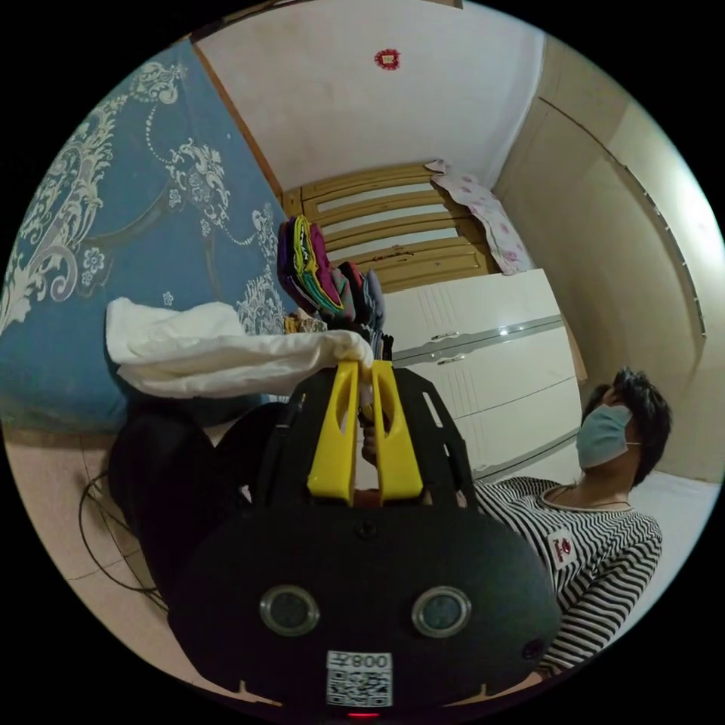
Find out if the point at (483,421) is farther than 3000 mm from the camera No.
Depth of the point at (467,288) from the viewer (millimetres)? About 2296 mm.
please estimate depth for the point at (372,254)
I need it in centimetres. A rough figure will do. It's roughly 260 cm from the lens.
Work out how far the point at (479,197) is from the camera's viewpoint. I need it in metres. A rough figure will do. 2.34 m from the camera.
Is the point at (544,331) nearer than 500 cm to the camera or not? Yes.
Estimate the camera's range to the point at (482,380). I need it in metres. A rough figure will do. It's about 2.19 m away.
